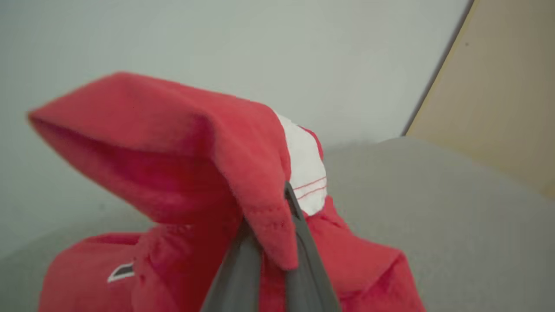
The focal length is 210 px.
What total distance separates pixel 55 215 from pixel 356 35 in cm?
62.1

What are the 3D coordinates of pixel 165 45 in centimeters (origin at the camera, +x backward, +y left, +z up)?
(-26.0, 13.8, 16.0)

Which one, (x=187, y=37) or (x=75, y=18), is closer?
(x=75, y=18)

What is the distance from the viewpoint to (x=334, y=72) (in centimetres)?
46.1

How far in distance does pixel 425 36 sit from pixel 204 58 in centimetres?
67.7

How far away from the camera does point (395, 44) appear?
1.757ft

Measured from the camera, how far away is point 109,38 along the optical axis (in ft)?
0.733

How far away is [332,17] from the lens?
0.380 meters

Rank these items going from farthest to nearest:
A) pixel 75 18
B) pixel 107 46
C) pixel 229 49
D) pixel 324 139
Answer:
1. pixel 324 139
2. pixel 229 49
3. pixel 107 46
4. pixel 75 18

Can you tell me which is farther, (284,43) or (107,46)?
(284,43)

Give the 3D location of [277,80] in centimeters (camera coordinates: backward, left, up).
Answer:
(-38.7, -0.4, 17.0)

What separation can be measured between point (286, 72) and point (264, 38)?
2.98 inches

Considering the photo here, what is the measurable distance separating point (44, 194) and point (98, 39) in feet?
0.702

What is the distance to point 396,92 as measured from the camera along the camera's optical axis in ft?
2.272

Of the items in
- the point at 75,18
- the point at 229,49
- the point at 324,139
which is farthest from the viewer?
the point at 324,139

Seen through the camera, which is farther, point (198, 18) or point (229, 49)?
point (229, 49)

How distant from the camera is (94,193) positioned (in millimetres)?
306

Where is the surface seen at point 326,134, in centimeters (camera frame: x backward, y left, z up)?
(-57.8, -14.0, 10.4)

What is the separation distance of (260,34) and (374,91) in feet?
1.378

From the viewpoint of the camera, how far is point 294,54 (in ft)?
1.237

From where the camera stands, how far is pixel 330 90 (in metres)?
0.486

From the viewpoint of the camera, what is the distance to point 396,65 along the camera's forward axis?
1.952ft

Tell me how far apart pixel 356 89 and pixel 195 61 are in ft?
1.365
